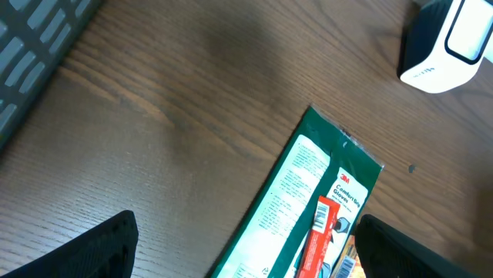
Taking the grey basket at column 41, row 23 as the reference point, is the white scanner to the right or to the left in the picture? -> Right
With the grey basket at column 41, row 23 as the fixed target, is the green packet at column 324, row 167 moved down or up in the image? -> Up
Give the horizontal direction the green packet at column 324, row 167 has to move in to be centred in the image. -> Left
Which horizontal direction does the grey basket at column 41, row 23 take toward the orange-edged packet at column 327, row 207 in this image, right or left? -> Right
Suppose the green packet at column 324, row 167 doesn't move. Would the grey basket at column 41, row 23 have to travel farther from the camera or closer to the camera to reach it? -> Farther
